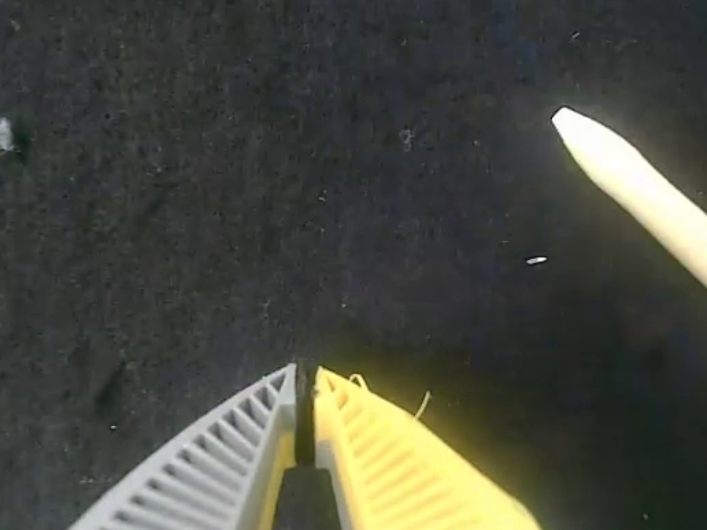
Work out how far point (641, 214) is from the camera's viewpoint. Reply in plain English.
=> About 5.8 inches.
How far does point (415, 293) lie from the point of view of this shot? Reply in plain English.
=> That's 6.0 inches.
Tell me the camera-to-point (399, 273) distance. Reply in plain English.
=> I'd estimate 6.0 inches.
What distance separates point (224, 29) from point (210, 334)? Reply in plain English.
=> The distance is about 3.2 inches.
